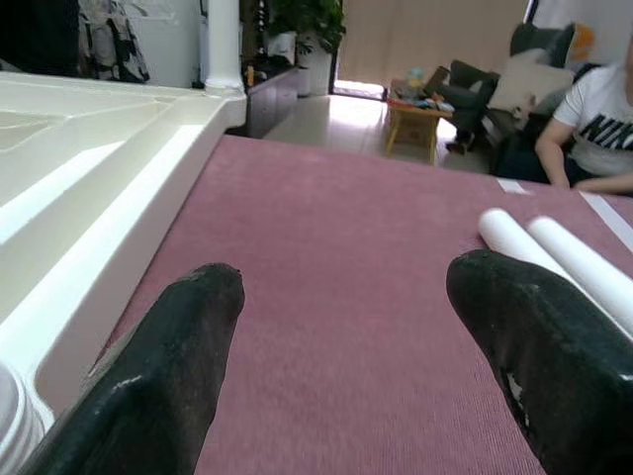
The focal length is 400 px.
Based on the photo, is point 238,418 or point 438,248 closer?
point 238,418

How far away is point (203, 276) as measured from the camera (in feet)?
0.289

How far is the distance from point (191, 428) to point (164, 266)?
206 mm

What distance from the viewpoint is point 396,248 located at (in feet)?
1.062

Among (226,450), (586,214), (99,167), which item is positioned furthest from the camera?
(586,214)

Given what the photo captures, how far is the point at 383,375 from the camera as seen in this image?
0.204 m

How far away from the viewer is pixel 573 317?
0.064 metres

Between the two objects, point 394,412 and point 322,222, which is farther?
point 322,222

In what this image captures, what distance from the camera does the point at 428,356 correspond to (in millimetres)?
219

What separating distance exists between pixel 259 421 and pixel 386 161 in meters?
0.387

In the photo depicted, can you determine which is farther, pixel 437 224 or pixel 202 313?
pixel 437 224

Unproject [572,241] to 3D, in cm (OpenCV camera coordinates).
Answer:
(18.7, 0.6, 28.9)

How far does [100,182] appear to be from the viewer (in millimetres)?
285

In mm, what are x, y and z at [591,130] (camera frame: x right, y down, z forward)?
(812, -305, 1164)

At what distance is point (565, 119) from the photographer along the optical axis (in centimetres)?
120.3

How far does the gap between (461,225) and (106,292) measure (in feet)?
0.998

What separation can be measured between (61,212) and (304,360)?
16.9 centimetres

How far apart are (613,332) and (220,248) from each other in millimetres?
257

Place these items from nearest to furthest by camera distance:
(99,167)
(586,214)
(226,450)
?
(226,450) → (99,167) → (586,214)

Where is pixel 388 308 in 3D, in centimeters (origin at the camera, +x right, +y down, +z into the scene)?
(4.6, 4.8, 25.3)

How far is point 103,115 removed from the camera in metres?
0.381

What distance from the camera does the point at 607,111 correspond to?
111.9 cm

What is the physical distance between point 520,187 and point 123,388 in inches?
19.61
